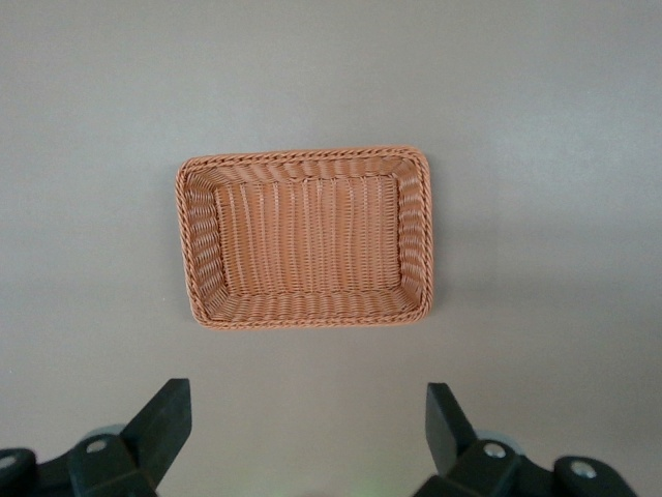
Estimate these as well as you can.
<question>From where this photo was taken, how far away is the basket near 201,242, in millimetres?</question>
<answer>582 millimetres</answer>
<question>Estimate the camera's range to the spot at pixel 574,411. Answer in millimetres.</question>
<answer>646 millimetres</answer>
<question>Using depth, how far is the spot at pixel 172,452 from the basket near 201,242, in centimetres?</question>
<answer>47.5 centimetres</answer>
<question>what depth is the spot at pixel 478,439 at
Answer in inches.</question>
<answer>4.5 inches</answer>
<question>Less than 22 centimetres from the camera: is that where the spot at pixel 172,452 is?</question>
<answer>yes</answer>
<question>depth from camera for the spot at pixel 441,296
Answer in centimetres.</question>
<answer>62.2 centimetres</answer>
